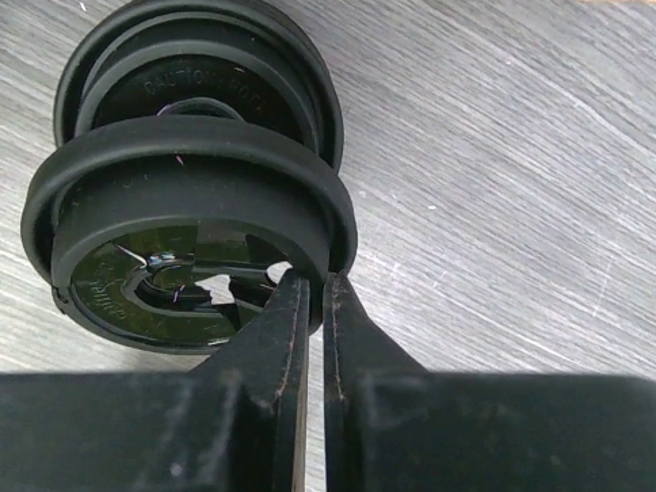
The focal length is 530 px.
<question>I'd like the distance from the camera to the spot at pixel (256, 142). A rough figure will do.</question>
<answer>approx. 12 centimetres</answer>
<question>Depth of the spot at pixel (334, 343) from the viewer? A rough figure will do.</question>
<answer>approx. 9 centimetres</answer>
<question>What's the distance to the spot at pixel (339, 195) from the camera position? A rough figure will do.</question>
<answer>approx. 14 centimetres</answer>
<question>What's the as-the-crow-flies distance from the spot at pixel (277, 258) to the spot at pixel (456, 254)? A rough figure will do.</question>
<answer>approx. 12 centimetres</answer>
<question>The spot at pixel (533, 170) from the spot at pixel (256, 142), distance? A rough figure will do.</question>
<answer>approx. 14 centimetres</answer>
